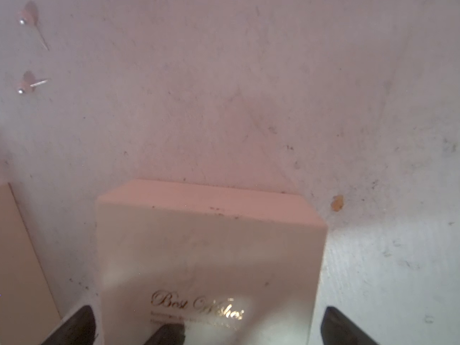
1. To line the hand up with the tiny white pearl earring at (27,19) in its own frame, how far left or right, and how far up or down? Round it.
left 4 inches, then up 4 inches
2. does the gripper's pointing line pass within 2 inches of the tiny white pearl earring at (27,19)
nope
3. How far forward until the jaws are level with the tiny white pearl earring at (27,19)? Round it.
3 inches
